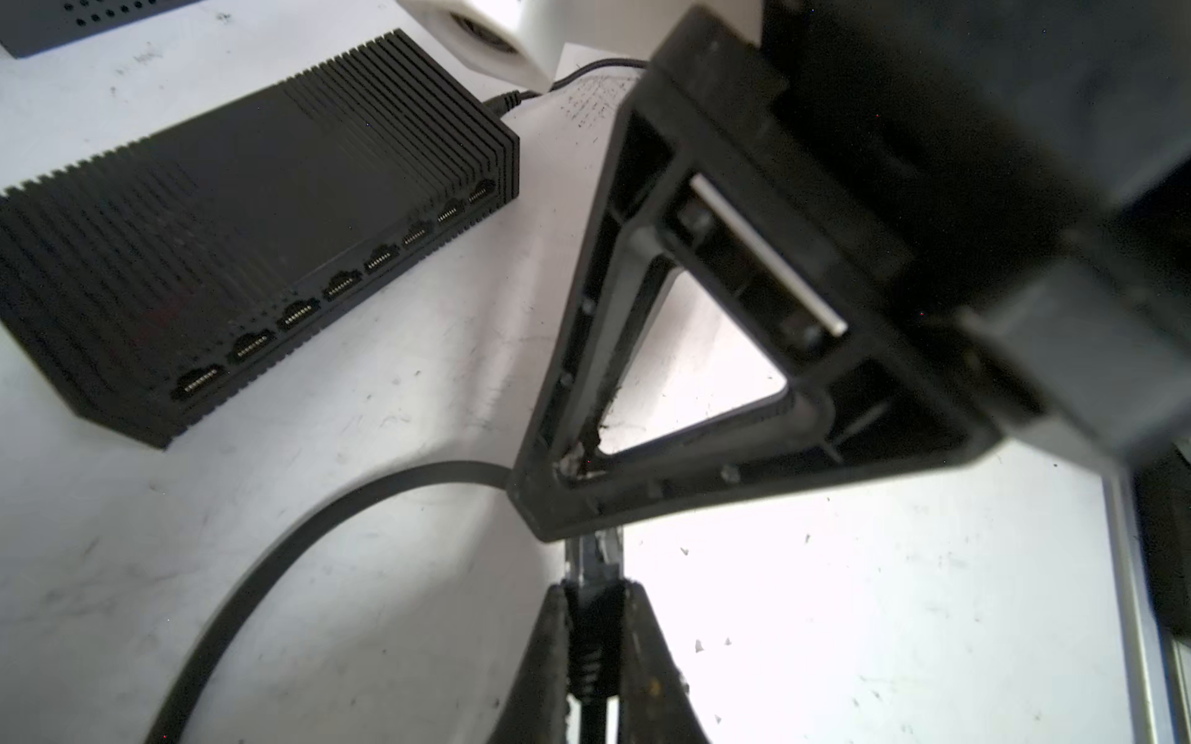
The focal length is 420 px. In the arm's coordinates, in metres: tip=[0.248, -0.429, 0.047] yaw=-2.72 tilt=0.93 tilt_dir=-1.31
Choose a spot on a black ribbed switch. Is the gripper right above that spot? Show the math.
Black ribbed switch: at (258, 225)
Where the gripper would land: (589, 605)
Error right in the picture ≈ -0.096 m
Error up in the picture ≈ 0.092 m
Picture right, in the arm's axes = (cos(yaw), sin(yaw)) = (cos(-2.72), sin(-2.72)) = (-0.912, -0.409)
Picture up, in the arm's axes = (-sin(yaw), cos(yaw)) = (0.409, -0.912)
Move = error right · picture right + error up · picture up = -0.096 · (-0.912, -0.409) + 0.092 · (0.409, -0.912) = (0.125, -0.045) m
Goal = tip + move = (0.248, -0.429) + (0.125, -0.045) = (0.373, -0.474) m
Length of the move = √(0.125² + (-0.045)²) = 0.133 m
Lined up (within 0.02 m)? 0.133 ≥ 0.02, so no
